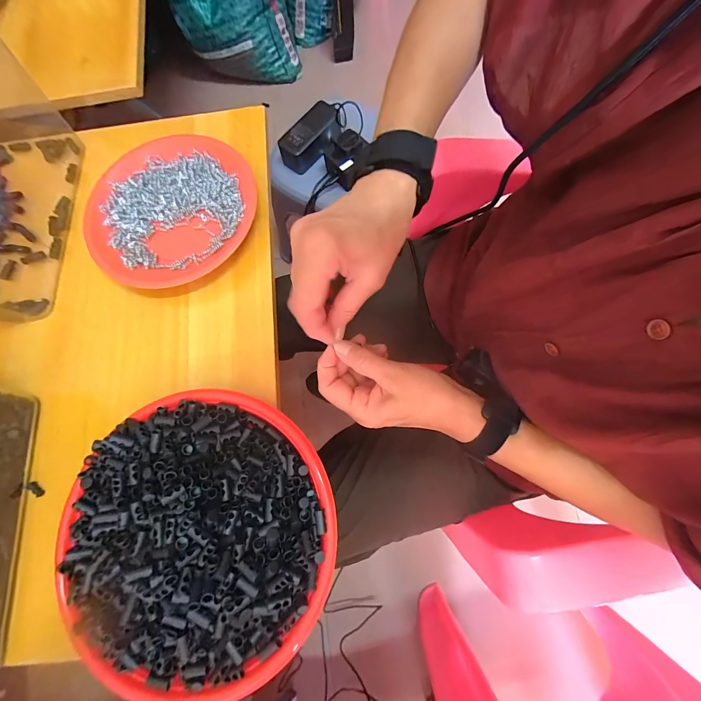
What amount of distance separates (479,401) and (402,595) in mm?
670

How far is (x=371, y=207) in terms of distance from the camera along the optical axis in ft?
0.711

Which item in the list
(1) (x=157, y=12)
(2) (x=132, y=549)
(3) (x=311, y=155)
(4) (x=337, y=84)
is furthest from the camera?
(4) (x=337, y=84)

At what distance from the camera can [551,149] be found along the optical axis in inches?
8.96

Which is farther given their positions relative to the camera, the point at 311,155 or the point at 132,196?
the point at 311,155

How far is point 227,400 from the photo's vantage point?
29.7 centimetres

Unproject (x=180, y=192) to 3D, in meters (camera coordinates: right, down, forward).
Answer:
(-0.202, -0.187, 0.373)

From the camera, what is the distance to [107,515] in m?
0.260

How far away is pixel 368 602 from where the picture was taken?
0.698m

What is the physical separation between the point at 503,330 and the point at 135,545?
1.213 feet

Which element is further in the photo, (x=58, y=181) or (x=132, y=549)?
(x=58, y=181)

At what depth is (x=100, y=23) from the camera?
87.7 cm

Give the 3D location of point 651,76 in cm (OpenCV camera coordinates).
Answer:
(15.7, -14.3, 16.4)

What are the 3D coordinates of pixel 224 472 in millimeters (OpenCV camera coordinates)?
(-113, 110, 283)

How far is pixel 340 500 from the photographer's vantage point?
14.41 inches

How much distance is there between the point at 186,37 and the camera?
941mm

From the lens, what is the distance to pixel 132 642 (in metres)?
0.238

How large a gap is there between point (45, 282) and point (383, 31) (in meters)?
1.638

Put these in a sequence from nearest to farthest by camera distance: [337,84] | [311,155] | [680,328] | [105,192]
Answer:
[680,328] → [105,192] → [311,155] → [337,84]

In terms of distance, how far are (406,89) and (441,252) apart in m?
0.206

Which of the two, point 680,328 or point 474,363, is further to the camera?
point 474,363

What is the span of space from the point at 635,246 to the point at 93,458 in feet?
1.448

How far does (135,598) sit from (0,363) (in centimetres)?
30.5
